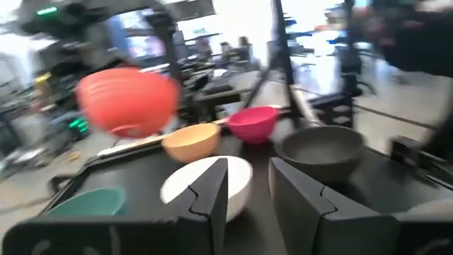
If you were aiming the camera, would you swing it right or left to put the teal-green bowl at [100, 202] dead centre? Left.
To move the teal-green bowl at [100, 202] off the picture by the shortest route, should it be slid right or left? Left.
